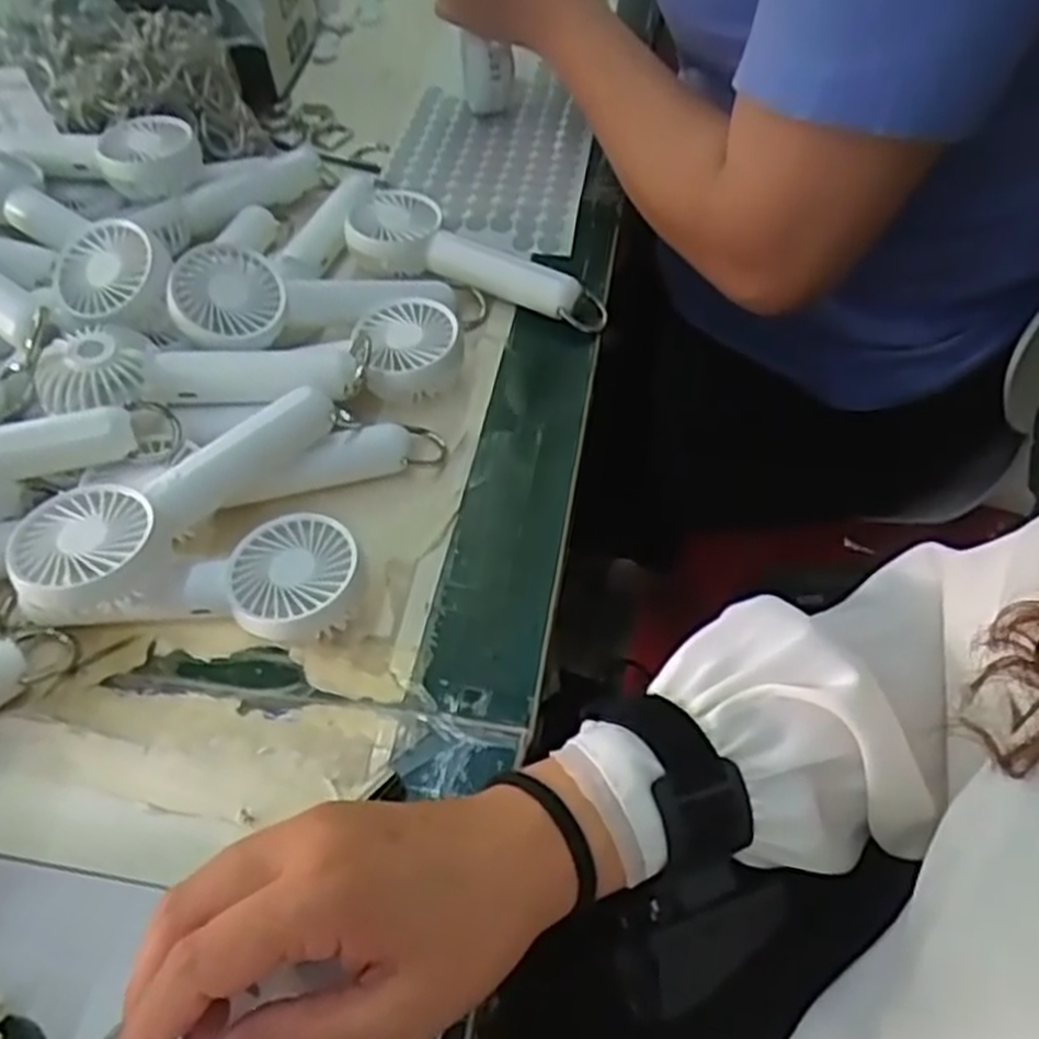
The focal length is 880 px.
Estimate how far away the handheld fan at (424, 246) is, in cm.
50.9
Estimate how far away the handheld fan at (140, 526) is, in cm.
38.1
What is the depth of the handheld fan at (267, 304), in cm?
46.5
